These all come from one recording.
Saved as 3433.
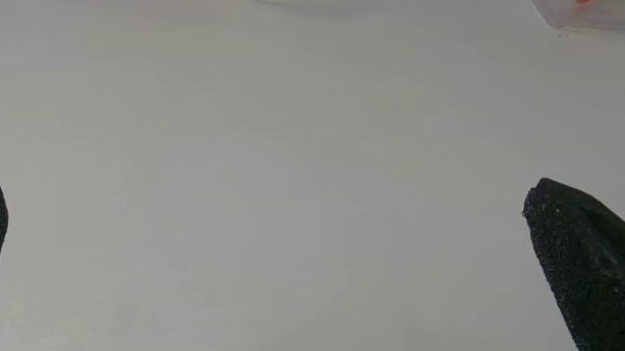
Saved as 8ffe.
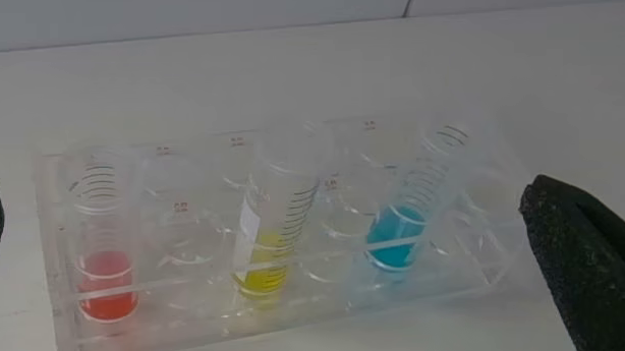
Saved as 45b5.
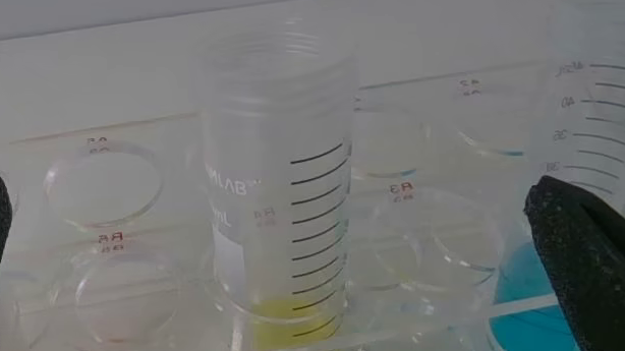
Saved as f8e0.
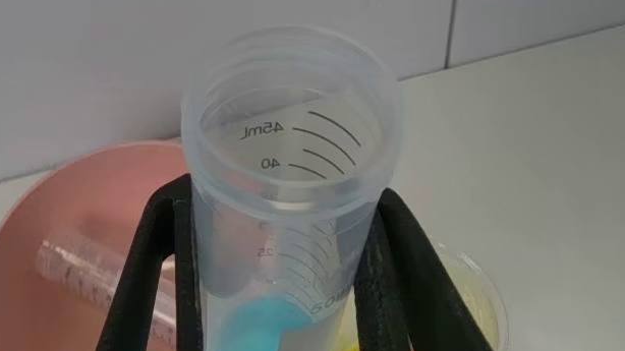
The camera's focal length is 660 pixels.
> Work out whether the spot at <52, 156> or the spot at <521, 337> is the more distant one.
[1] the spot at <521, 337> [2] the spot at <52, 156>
[2] the spot at <52, 156>
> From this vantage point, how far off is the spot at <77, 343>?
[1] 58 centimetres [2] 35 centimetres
[2] 35 centimetres
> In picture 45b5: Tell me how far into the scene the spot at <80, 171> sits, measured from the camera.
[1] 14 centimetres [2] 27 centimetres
[2] 27 centimetres
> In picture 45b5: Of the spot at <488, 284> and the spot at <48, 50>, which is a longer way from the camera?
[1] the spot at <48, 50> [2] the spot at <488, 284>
[1] the spot at <48, 50>
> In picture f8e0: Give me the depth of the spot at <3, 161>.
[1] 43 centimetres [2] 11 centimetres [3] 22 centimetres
[1] 43 centimetres
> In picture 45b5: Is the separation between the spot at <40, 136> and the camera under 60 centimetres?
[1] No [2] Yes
[2] Yes
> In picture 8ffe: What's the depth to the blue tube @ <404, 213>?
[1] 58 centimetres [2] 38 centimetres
[2] 38 centimetres
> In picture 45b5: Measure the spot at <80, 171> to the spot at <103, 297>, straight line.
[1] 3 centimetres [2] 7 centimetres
[2] 7 centimetres
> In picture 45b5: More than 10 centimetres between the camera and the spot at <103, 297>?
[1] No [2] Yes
[2] Yes
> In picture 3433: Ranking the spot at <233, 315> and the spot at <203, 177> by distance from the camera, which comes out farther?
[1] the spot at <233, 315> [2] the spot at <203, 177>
[2] the spot at <203, 177>
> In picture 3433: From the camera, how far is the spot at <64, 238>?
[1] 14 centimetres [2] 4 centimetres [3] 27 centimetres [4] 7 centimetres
[3] 27 centimetres
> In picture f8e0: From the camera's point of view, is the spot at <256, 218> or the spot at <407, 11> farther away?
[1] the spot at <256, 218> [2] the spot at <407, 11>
[2] the spot at <407, 11>
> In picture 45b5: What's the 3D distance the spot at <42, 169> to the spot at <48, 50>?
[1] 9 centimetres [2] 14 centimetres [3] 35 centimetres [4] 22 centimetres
[1] 9 centimetres
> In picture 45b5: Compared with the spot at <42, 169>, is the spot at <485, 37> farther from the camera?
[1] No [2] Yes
[2] Yes
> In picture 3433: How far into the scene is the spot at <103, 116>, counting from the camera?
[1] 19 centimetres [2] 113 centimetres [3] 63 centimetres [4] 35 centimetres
[4] 35 centimetres
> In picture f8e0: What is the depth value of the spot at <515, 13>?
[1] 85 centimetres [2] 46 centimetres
[2] 46 centimetres
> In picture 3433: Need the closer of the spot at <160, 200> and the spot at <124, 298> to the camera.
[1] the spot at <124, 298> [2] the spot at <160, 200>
[1] the spot at <124, 298>
